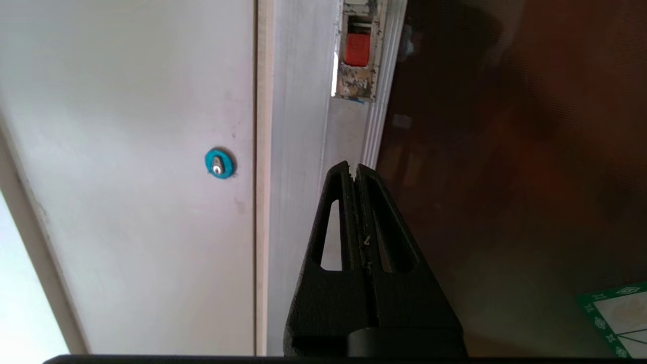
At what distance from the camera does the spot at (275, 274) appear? 20.9 inches.
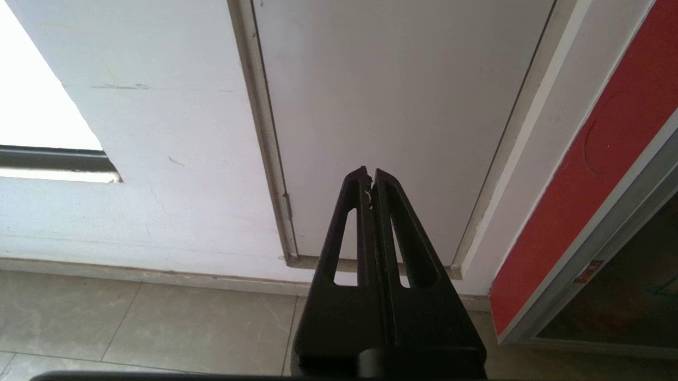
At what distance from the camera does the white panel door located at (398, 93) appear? 28.2 inches.
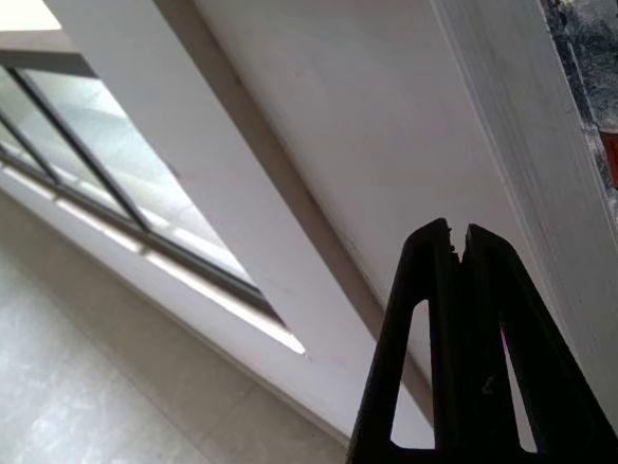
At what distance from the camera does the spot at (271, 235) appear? 41.9 inches.
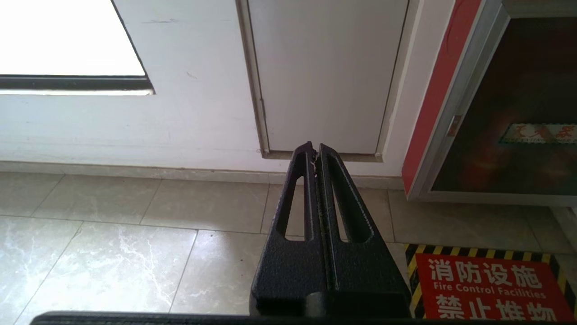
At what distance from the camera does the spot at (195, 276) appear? 47.6 inches.
